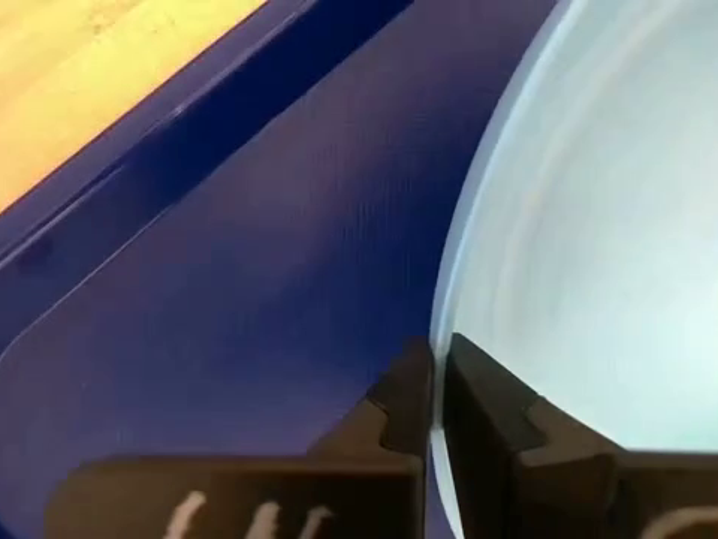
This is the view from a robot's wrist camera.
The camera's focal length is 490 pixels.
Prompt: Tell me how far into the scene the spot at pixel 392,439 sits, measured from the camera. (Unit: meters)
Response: ~0.060m

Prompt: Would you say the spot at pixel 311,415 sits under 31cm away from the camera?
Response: yes

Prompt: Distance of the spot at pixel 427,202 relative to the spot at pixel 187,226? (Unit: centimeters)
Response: ~8.1cm

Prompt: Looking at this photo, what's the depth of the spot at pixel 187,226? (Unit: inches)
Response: ~6.1in

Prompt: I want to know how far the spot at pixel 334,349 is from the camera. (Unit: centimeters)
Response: ~16.3cm

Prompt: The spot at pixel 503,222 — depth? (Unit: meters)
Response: ~0.110m

